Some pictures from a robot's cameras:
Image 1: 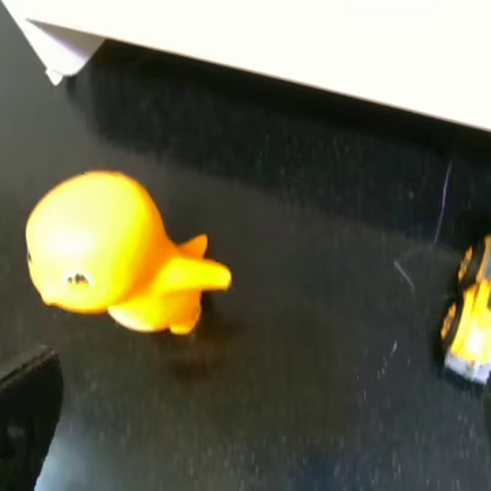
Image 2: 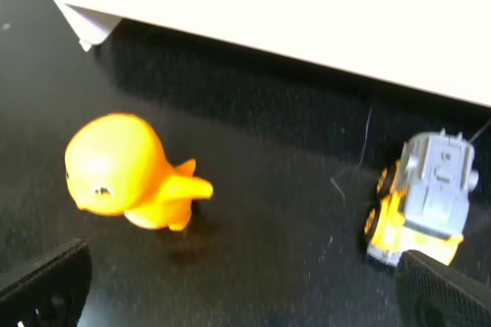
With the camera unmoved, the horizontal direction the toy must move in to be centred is right.
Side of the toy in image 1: left.
